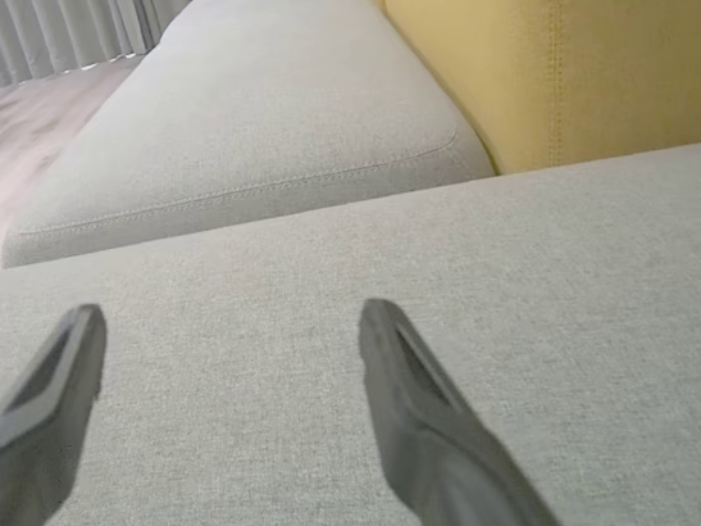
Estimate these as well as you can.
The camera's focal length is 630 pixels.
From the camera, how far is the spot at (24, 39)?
353.2 cm

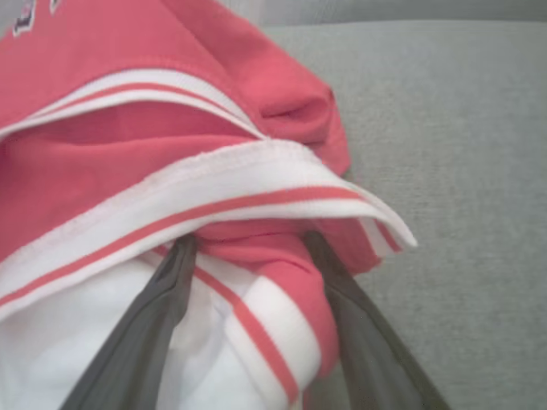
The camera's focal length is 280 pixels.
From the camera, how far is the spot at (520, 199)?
13.6 cm

